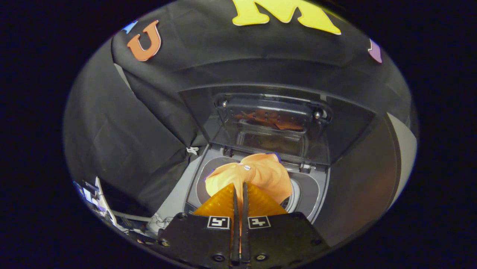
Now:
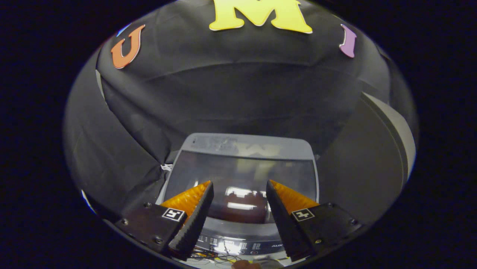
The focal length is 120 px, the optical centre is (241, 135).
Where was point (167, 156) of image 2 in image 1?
[193, 139]
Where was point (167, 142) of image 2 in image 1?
[195, 126]
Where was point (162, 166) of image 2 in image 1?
[188, 148]
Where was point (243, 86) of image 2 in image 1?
[273, 81]
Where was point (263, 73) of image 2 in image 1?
[293, 69]
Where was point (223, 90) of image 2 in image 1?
[253, 84]
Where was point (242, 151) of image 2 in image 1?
moved
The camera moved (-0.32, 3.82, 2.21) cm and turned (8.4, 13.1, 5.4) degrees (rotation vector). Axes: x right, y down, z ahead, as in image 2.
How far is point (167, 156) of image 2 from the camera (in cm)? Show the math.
In image 1: (193, 139)
Lens distortion: too large to triangulate
Estimated depth: about 90.1 cm
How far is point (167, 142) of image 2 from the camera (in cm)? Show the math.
In image 1: (195, 126)
Lens distortion: too large to triangulate
Estimated depth: about 81.0 cm
